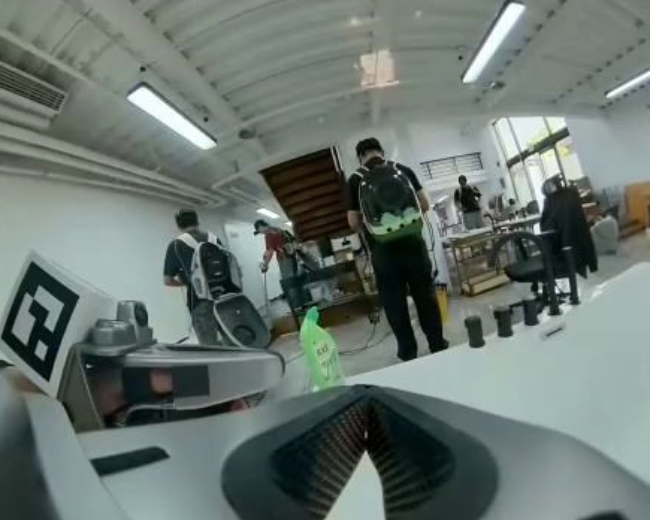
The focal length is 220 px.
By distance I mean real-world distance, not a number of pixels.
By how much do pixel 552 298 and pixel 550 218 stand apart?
1.471m

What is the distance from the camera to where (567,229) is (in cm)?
106.1

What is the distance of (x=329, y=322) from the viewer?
10.311 feet

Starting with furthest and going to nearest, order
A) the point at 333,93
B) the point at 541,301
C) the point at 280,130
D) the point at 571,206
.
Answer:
the point at 280,130 → the point at 333,93 → the point at 541,301 → the point at 571,206

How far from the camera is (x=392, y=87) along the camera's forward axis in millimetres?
2465

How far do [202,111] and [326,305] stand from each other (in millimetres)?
2829

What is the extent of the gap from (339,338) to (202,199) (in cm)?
329.9

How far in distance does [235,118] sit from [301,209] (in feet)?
7.671

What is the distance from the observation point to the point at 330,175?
4097 millimetres

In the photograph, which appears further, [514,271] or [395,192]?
[514,271]

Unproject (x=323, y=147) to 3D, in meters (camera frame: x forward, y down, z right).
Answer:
(3.342, -1.745, -0.060)

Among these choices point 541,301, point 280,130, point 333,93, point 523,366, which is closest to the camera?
point 523,366

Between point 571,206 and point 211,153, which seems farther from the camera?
point 211,153

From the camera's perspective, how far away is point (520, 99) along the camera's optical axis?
253.7 centimetres

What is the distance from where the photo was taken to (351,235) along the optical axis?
162.11 inches

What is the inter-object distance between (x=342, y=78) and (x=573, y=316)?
2919mm

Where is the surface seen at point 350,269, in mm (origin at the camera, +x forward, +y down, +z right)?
(2713, 116, 305)

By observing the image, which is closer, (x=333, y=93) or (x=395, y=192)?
(x=395, y=192)

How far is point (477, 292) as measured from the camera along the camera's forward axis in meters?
2.336

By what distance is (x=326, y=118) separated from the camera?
9.816 ft

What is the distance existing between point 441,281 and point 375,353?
167.6cm

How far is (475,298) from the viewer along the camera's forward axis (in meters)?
2.261

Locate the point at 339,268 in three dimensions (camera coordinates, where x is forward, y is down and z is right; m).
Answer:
(2.716, 0.098, 0.178)
